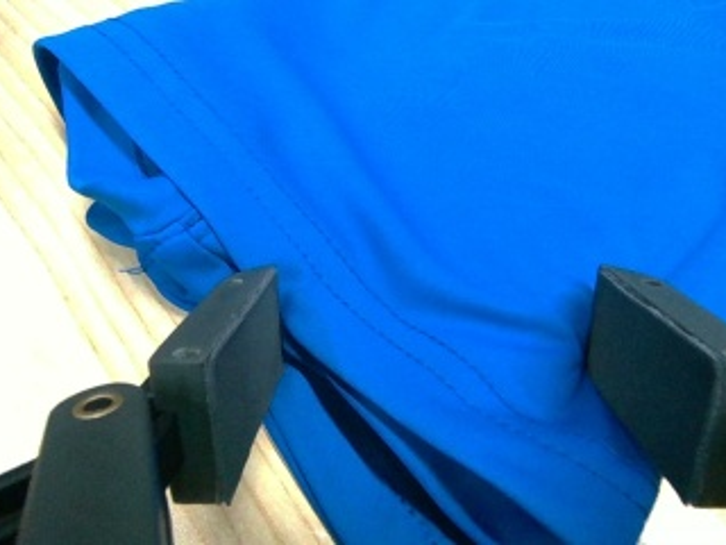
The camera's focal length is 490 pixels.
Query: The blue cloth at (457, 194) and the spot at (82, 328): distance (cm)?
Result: 9.1
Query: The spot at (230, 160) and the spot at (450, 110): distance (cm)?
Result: 6.6
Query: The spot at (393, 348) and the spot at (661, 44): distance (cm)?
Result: 14.6
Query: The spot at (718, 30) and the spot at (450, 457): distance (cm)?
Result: 17.6
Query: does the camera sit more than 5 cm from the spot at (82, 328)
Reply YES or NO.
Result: YES.
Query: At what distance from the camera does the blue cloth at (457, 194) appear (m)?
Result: 0.117
